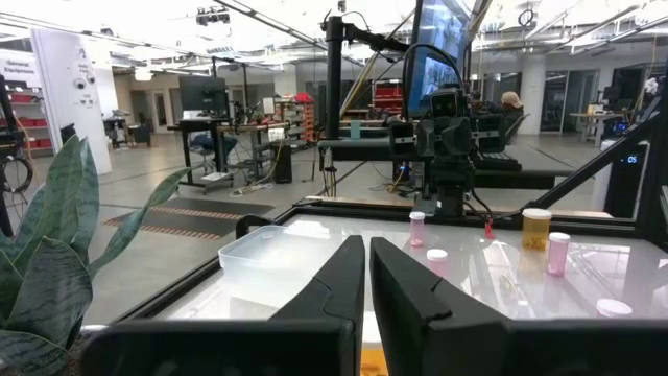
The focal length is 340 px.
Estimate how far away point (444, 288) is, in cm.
7.0
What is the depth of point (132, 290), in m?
1.92
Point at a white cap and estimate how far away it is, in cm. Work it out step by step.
Pixel: (611, 307)
Edge pixels: (596, 308), (629, 308)
Apparent size = 629 - 596 = 33 px
Actual size ~ 3.3 cm
Depth = focal length * actual size / apparent size = 340 * 3.3 / 33 = 34.0 cm
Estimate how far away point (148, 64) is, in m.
4.88
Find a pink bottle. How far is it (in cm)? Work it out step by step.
Pixel: (559, 239)
Edge pixels: (556, 276), (559, 233)
Apparent size = sqrt((559 - 556)**2 + (276 - 233)**2) = 43 px
Actual size ~ 6.0 cm
Depth = focal length * actual size / apparent size = 340 * 6.0 / 43 = 47.4 cm
